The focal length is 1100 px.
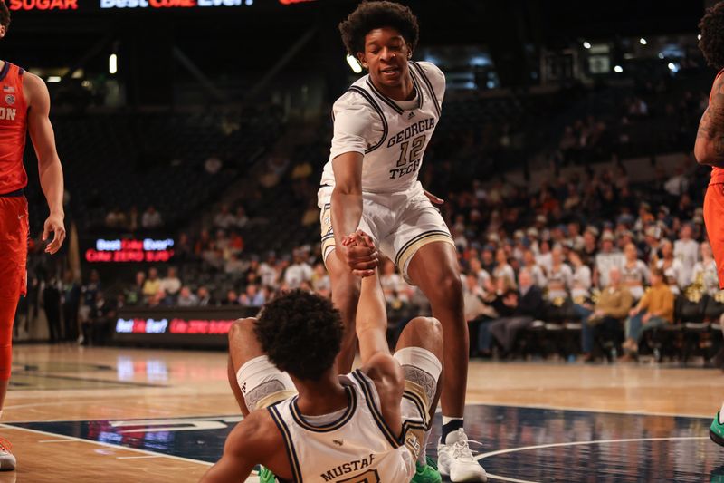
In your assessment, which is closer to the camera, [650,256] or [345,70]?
[650,256]

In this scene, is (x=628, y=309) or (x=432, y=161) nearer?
(x=628, y=309)

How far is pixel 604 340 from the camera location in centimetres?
1520

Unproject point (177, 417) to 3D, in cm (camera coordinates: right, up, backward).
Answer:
(-135, -129, -809)

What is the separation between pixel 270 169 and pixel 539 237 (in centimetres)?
1158

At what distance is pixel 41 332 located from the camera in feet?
82.5

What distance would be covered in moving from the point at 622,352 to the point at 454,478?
36.4 feet

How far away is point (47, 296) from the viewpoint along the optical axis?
2473 cm

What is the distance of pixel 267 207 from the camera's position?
27312 mm

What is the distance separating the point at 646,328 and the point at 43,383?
7.63 m

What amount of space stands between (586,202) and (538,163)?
508 cm

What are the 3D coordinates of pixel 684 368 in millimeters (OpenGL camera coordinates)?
(4011, -1575, -13703)

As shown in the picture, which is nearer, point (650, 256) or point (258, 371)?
point (258, 371)

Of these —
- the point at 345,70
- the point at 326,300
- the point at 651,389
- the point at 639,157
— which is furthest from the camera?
the point at 345,70

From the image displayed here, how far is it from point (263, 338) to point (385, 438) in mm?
474

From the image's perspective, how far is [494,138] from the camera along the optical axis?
26.2 m

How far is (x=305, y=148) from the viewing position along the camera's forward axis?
28797 mm

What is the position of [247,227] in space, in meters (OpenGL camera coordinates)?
(-2.74, 0.32, -26.36)

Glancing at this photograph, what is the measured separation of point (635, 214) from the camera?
1942 centimetres

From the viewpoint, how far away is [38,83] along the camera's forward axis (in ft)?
18.7

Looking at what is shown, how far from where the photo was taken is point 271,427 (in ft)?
10.4

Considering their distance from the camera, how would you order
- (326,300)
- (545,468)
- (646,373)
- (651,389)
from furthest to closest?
1. (646,373)
2. (651,389)
3. (545,468)
4. (326,300)

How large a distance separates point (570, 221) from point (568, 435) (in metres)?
13.0
